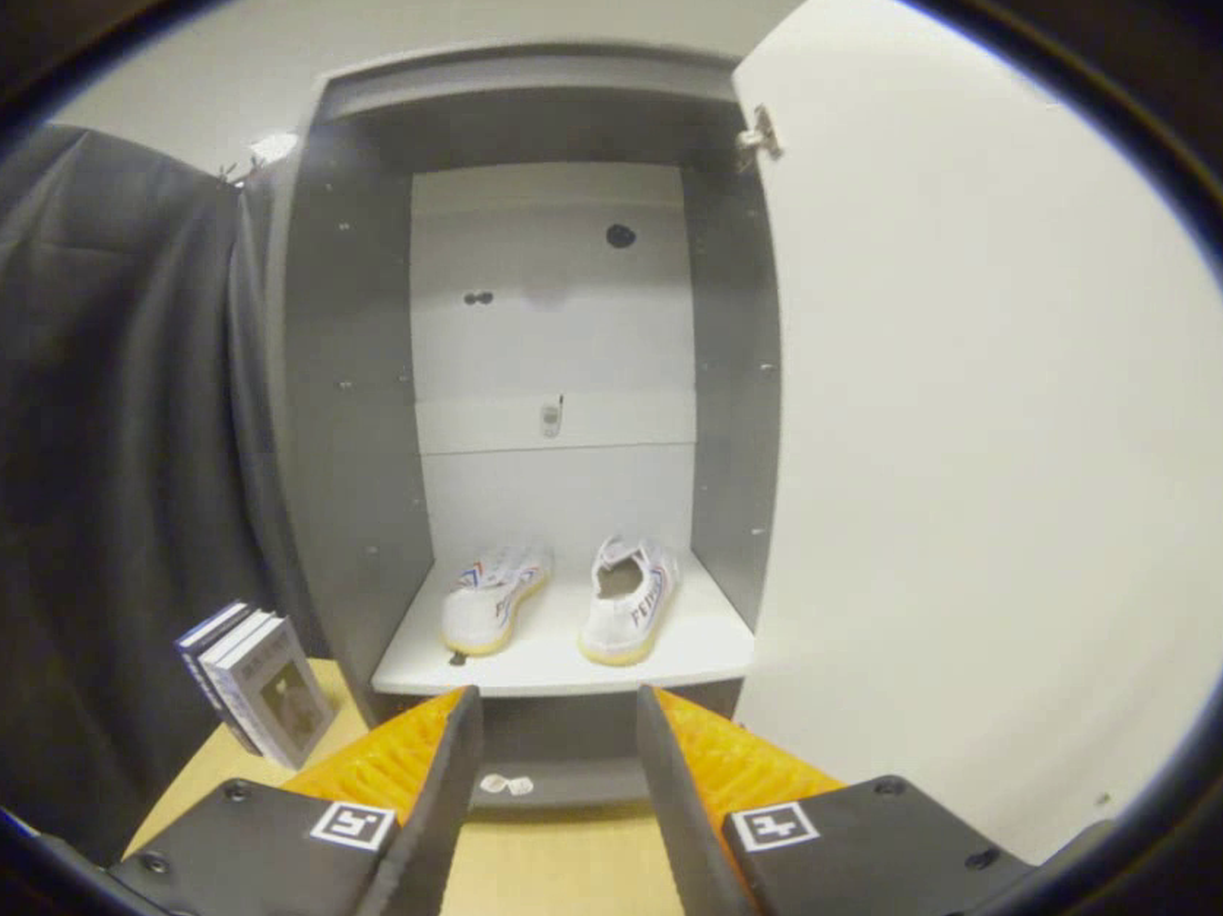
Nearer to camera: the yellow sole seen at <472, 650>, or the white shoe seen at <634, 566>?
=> yellow sole
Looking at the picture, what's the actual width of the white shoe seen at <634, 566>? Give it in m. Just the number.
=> 0.064
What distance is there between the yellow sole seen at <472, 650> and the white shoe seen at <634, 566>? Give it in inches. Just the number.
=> 7.3
